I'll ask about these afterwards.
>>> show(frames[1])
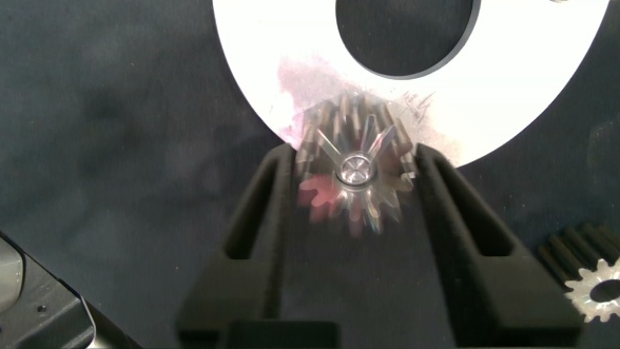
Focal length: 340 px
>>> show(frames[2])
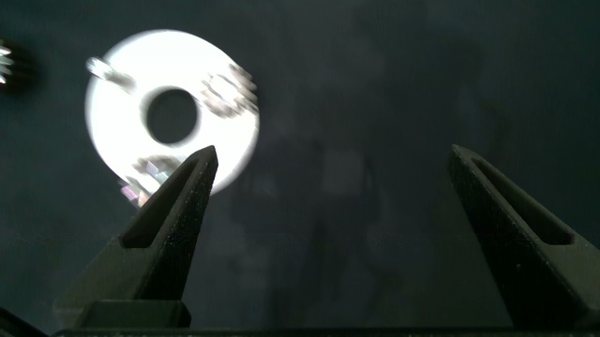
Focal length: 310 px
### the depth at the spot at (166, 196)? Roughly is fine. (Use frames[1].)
Roughly 7 inches.

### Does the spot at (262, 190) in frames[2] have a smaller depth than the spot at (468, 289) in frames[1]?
No.

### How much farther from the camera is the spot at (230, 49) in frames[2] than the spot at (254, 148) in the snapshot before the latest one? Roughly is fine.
4 inches.

